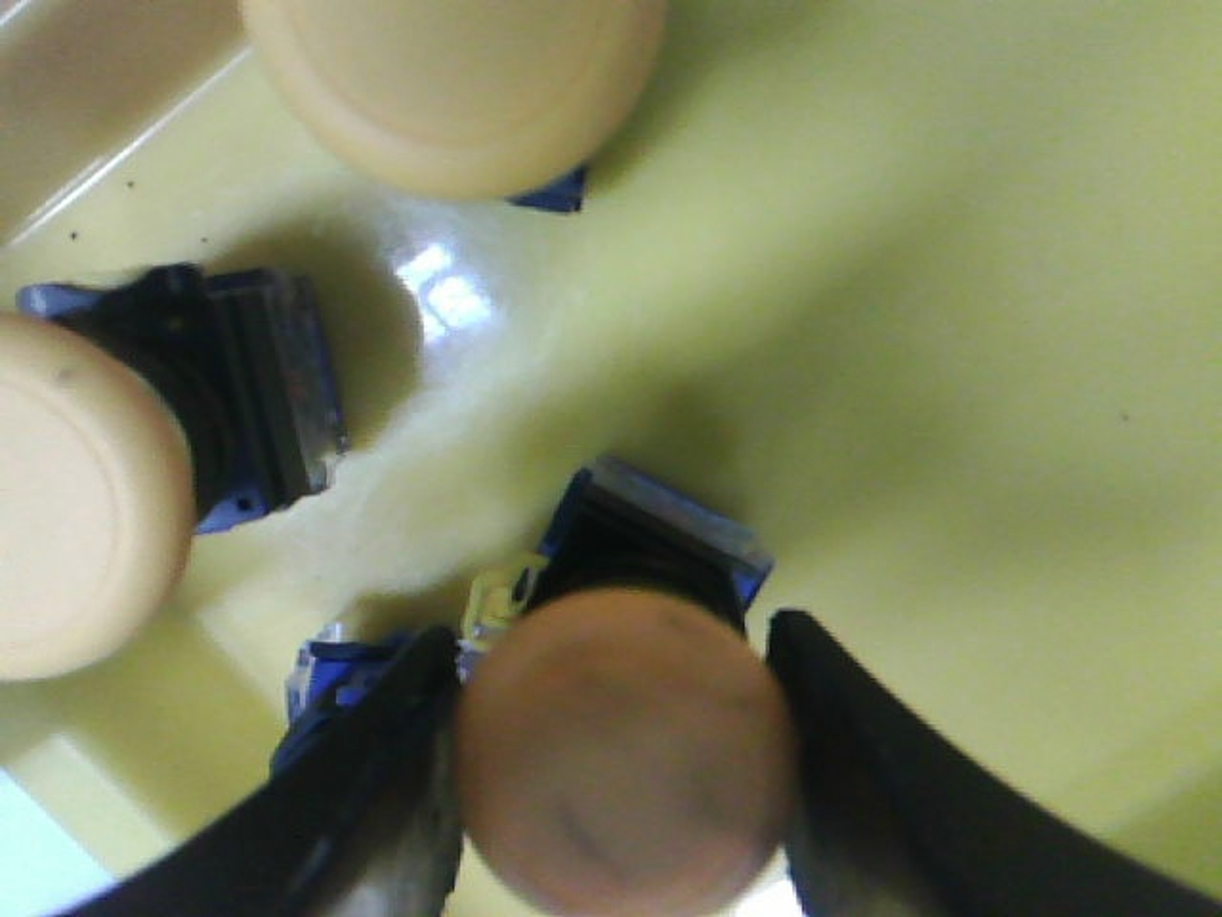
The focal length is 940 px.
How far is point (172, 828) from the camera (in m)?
0.160
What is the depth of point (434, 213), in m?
0.166
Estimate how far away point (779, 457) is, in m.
0.177
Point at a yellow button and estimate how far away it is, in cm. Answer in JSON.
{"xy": [96, 457], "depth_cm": 9.5}
